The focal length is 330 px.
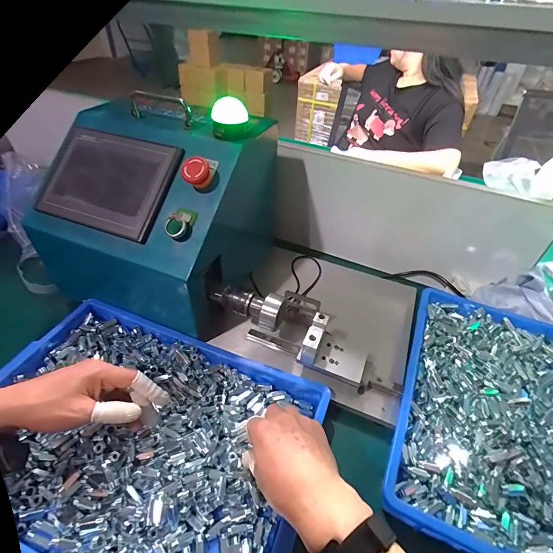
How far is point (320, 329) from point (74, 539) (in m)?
0.356

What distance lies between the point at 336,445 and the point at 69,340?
1.398 feet

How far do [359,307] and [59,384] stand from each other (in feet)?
1.495

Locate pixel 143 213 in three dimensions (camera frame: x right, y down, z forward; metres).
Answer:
(-0.180, -0.085, 0.440)

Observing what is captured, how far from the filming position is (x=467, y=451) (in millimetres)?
401

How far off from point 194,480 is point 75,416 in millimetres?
153

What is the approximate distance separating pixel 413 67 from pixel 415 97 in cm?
9.6

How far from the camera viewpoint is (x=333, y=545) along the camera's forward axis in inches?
9.82

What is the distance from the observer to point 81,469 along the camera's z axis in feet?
1.254

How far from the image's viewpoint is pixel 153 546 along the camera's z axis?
1.104 ft

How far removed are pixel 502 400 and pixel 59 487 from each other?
54.9 cm

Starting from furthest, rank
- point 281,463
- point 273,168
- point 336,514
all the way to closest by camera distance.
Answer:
point 273,168, point 281,463, point 336,514

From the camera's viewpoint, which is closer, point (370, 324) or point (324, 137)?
point (370, 324)

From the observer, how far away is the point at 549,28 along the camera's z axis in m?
0.387

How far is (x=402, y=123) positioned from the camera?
1.119 metres

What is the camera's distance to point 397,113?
1146 millimetres

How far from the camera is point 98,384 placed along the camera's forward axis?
0.358m

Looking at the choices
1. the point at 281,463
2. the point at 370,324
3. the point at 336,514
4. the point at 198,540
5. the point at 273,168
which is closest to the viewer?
the point at 336,514

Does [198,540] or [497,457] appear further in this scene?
[497,457]

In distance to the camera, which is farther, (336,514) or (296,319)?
(296,319)

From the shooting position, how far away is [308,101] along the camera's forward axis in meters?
2.068

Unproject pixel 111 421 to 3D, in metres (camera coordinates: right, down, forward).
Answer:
(-0.177, 0.155, 0.349)

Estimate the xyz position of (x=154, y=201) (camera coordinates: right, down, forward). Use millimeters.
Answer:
(-168, -103, 451)
